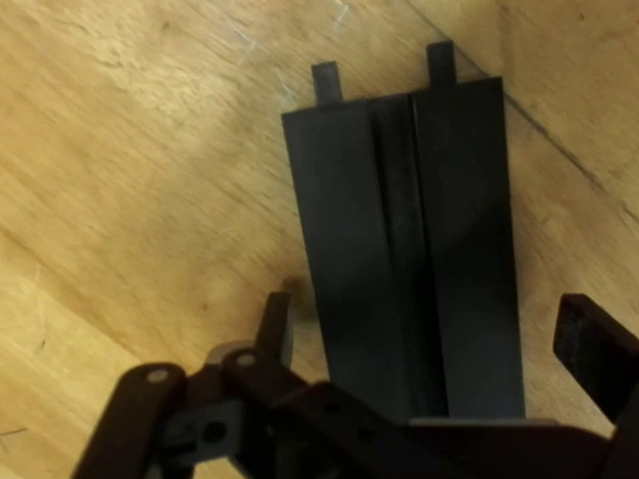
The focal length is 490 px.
Input: closest to cam between pixel <532, 65> and pixel <580, 456>? Answer in a sentence.
Output: Looking at pixel <532, 65> and pixel <580, 456>, what sits nearer the lens is pixel <580, 456>.
Input: please estimate depth for the bar @ <401, 219>
In mm, please. Answer in a sentence.
Output: From the viewpoint of this photo, the bar @ <401, 219> is 161 mm away.
Input: Estimate the distance between the camera and pixel <528, 305>. In mm, please. Answer in a sentence.
Output: In this image, the depth of pixel <528, 305> is roughly 169 mm.
Input: Distance of pixel <142, 444> from the lens? In mm, please. Tell me briefly.
Output: The camera is separated from pixel <142, 444> by 87 mm.
Input: how far away is pixel <559, 313> from the camera in this shot
In mm, please. Answer in a sentence.
Output: Seen from the camera, pixel <559, 313> lies at a depth of 157 mm.
Input: Pixel <559, 313> to the bar @ <401, 219>, how far? In mm, please. Tell me briefly.
Output: From pixel <559, 313> to the bar @ <401, 219> it is 59 mm.
Input: Find the depth of pixel <114, 156>. In mm, please. Tell me briefly.
Output: The distance from the camera to pixel <114, 156> is 168 mm.
